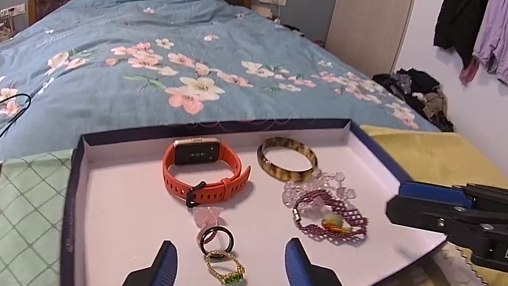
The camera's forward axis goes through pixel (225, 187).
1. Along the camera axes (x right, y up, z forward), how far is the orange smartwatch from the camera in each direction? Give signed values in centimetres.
(-3.6, 2.1, 23.6)
